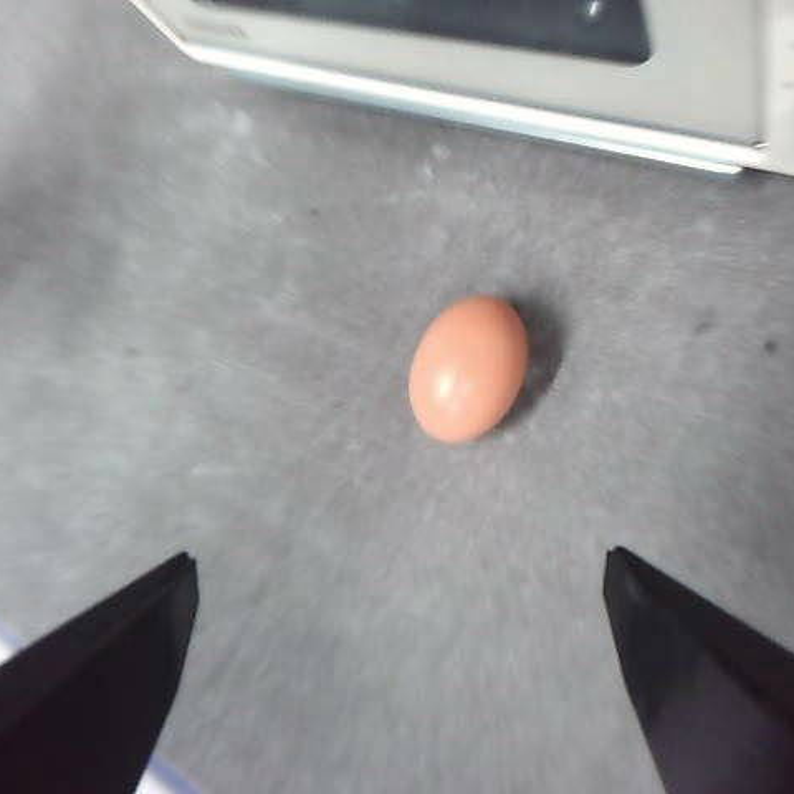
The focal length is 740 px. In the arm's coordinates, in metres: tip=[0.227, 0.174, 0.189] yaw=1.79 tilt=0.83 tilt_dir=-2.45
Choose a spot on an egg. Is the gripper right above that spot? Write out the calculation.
Egg: at (470, 359)
Spot straight below the gripper: (608, 625)
Offset right in the picture ≈ -0.035 m
Offset up in the picture ≈ 0.093 m
Picture right, in the arm's axes = (cos(yaw), sin(yaw)) = (cos(1.79), sin(1.79)) = (-0.217, 0.976)
Picture up, in the arm's axes = (-sin(yaw), cos(yaw)) = (-0.976, -0.217)
Move = offset right × picture right + offset up × picture up = -0.035 × (-0.217, 0.976) + 0.093 × (-0.976, -0.217) = (-0.083, -0.054) m
Goal = tip + move = (0.227, 0.174) + (-0.083, -0.054) = (0.144, 0.120) m
Distance to move = √((-0.083)² + (-0.054)²) = 0.099 m
Lined up (within 0.02 m)? 0.099 ≥ 0.02, so no
